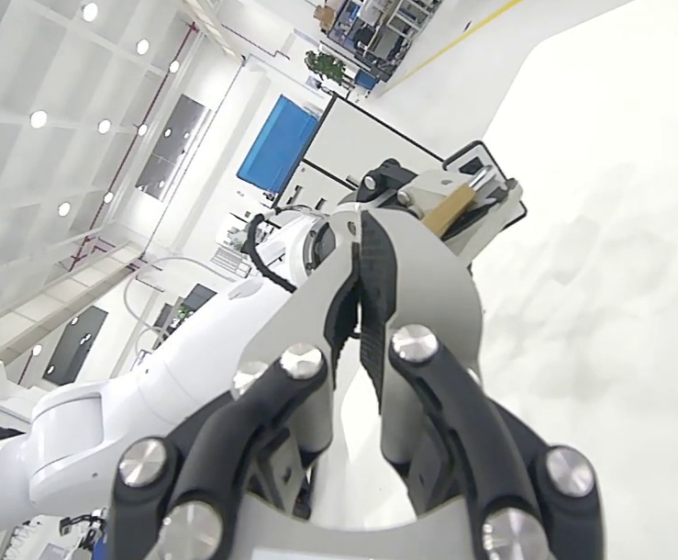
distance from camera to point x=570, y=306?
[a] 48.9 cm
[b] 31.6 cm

b

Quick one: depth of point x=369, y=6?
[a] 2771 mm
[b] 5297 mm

b

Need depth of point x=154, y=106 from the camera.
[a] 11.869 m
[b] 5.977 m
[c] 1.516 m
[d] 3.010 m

b

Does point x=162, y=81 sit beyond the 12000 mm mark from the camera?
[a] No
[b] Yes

a

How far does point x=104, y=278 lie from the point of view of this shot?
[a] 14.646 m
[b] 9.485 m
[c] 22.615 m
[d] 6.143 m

d

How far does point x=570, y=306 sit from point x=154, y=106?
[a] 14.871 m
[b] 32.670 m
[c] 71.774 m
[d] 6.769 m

d

